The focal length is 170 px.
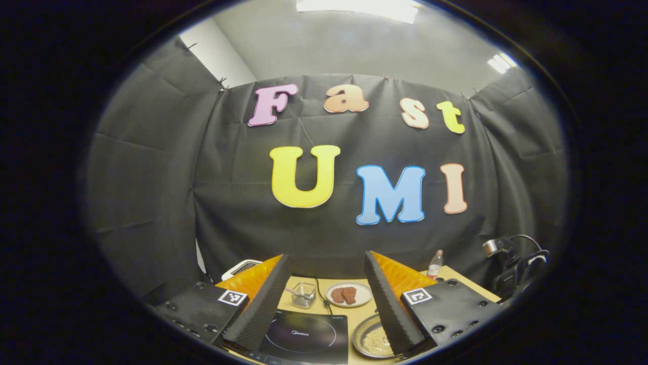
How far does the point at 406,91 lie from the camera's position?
0.855 m

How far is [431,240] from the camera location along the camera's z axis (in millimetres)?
754

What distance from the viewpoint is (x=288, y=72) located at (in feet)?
6.154

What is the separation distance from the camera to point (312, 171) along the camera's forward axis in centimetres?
85.0

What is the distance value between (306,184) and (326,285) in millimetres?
637

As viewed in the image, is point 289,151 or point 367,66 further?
point 367,66

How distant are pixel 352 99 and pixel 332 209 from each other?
2.516ft

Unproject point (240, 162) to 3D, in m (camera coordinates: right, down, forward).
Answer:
(-0.483, -0.140, 0.844)

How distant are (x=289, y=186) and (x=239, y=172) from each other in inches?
12.49

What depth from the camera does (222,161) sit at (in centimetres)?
84.0

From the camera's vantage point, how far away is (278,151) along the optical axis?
85.4 centimetres

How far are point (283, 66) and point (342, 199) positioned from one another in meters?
2.402

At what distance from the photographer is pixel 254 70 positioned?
1.792m

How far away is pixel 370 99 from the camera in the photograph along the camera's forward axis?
0.865m

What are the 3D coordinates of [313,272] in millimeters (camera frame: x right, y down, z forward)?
(-61, 564, 788)

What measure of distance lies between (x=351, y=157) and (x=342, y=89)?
54.7 cm

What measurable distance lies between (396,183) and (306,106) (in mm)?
750

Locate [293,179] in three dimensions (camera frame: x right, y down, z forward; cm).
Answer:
(-15.9, -2.7, 82.8)

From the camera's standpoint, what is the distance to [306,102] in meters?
0.903

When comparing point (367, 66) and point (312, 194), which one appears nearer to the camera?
point (312, 194)
